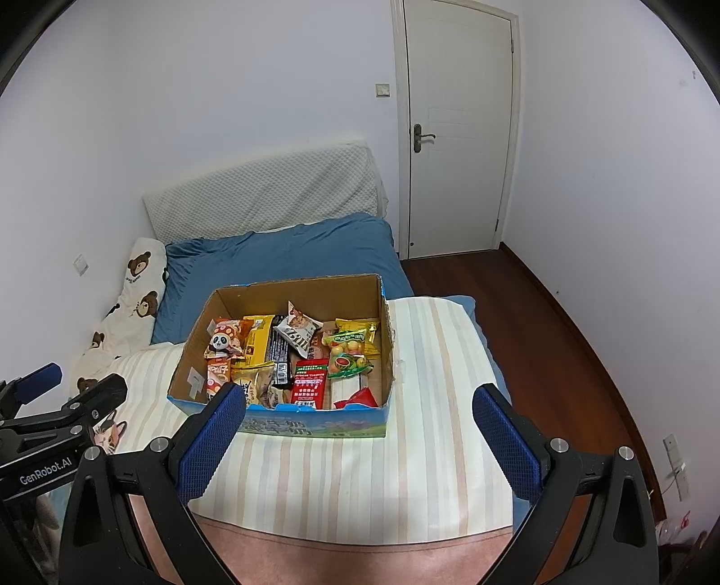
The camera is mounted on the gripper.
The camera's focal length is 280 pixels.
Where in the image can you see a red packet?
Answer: (310, 381)
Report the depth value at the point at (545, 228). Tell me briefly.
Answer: Its depth is about 155.4 centimetres.
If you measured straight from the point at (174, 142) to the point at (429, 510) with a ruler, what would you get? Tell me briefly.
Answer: Straight line: 200.9 centimetres.
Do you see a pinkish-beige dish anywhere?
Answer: No.
